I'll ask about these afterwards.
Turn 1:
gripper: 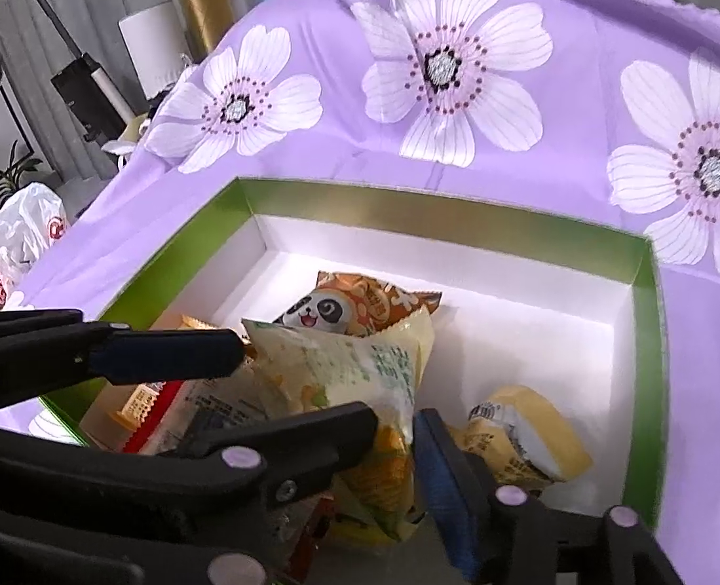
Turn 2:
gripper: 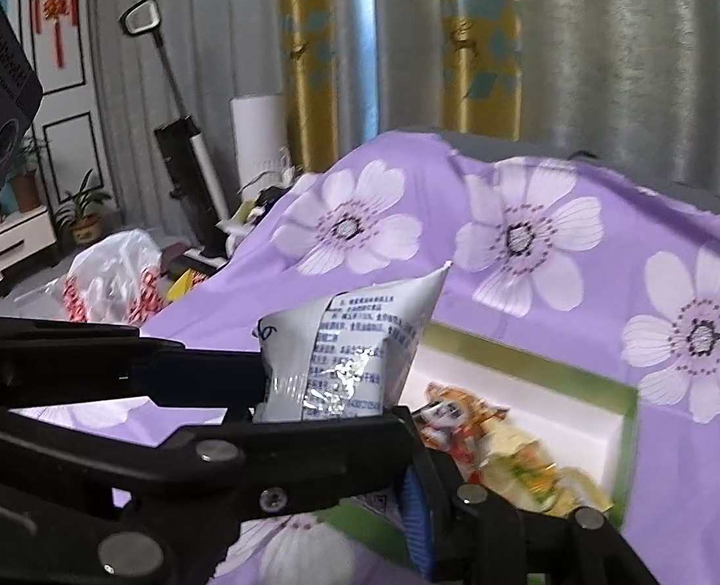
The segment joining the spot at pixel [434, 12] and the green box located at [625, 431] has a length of 102.2cm.
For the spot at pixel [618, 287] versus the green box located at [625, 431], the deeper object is the spot at pixel [618, 287].
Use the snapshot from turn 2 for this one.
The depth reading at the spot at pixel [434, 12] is 85.1cm.
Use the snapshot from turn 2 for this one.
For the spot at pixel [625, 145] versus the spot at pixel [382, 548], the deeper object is the spot at pixel [625, 145].
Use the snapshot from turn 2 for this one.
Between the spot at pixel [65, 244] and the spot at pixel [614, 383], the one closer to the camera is the spot at pixel [614, 383].
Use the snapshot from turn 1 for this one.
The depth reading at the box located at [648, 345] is 14.4cm.
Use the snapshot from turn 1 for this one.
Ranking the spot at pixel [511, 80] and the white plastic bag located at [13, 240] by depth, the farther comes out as the white plastic bag located at [13, 240].
